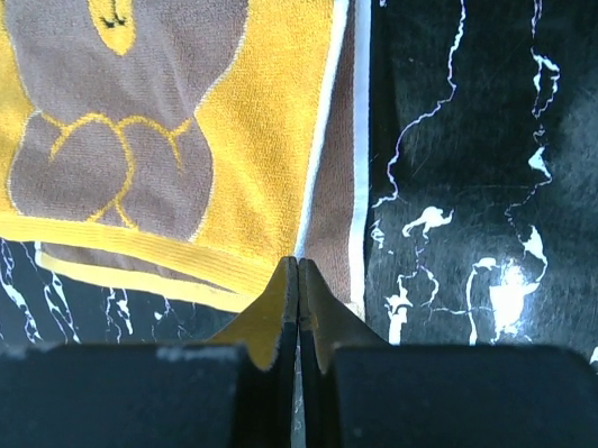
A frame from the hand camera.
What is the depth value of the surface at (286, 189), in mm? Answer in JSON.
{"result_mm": 181}
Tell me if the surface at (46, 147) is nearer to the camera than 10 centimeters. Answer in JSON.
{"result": false}
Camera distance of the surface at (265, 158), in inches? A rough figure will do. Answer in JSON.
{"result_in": 7}
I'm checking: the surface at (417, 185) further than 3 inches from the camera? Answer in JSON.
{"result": true}
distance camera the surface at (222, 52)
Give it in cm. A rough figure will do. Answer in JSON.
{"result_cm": 19}
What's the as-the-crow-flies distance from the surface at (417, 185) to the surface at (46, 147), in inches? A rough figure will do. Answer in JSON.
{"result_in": 7}
